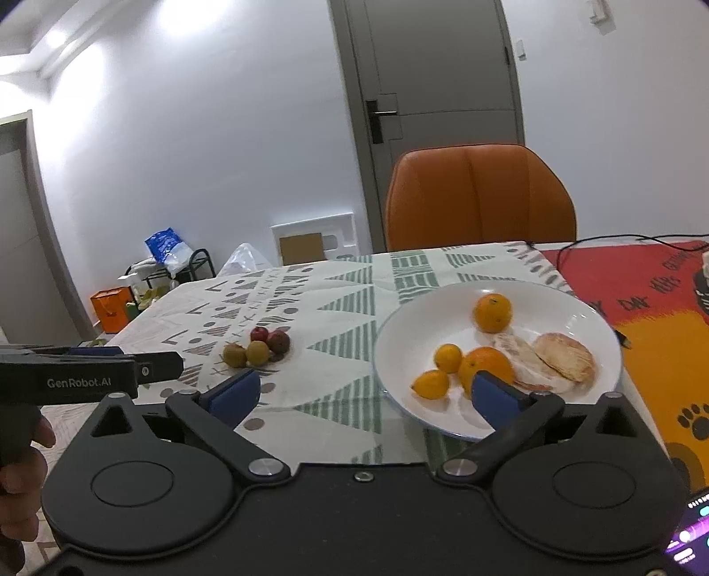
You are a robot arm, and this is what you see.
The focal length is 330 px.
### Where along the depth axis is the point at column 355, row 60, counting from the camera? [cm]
The point at column 355, row 60 sits about 138 cm away.

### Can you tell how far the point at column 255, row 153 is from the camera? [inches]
Close to 65 in.

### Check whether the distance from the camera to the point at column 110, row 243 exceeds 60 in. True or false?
True.

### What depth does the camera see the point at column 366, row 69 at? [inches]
Approximately 55 in.

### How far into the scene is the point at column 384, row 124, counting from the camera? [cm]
About 153 cm.

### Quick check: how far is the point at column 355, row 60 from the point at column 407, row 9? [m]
They're about 0.42 m apart.

